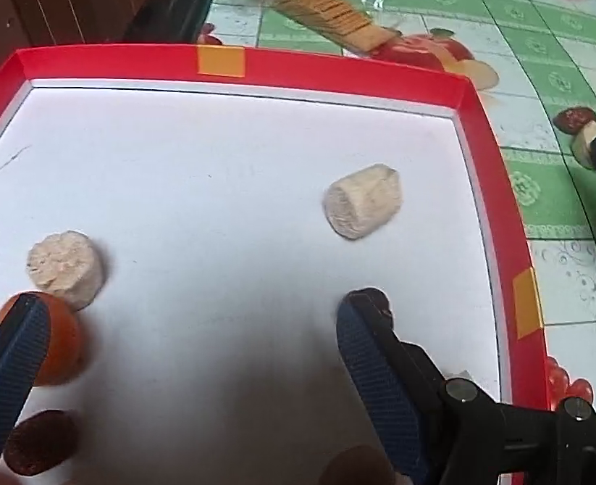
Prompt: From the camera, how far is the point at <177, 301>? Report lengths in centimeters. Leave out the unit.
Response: 16

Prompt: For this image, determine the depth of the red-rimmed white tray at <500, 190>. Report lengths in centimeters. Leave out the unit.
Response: 18

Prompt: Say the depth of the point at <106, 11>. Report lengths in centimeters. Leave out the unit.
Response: 122

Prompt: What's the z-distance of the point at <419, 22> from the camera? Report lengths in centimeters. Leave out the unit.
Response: 30

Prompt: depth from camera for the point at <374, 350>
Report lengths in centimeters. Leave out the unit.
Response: 10

